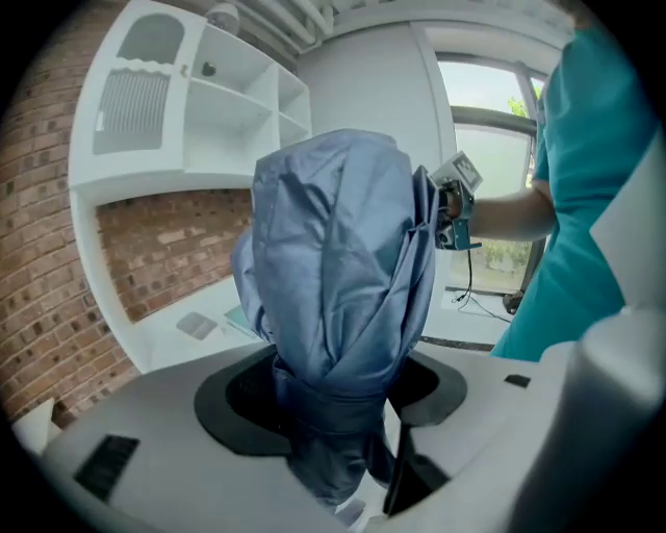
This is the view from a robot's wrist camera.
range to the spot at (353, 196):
6.8cm
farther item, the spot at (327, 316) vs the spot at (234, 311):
The spot at (234, 311)
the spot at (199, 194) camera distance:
55.6cm
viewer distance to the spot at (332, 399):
7.1cm
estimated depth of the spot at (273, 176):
7.4cm
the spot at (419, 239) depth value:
7.1cm
